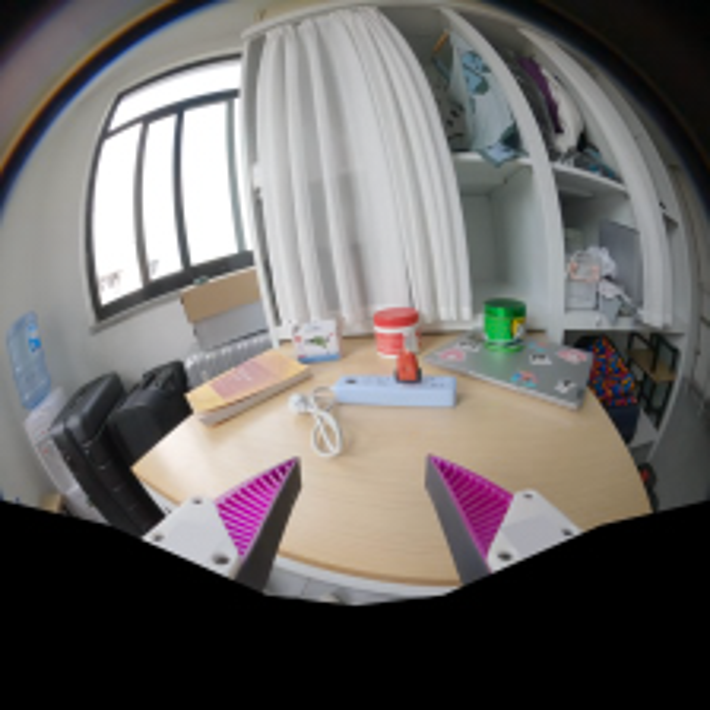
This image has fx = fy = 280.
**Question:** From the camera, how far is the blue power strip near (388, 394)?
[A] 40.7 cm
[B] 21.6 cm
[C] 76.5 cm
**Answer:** A

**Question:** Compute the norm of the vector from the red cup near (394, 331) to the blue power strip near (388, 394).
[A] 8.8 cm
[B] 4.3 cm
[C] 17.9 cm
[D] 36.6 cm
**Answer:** C

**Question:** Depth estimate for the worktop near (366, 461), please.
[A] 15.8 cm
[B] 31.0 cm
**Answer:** B

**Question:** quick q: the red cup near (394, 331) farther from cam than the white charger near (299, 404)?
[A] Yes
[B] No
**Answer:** A

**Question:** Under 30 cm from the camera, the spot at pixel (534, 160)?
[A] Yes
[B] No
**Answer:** B

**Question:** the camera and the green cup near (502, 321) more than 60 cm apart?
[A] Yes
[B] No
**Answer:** B

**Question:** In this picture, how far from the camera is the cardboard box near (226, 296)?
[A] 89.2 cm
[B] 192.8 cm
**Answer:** A

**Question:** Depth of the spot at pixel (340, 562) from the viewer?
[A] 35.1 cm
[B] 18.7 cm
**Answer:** B

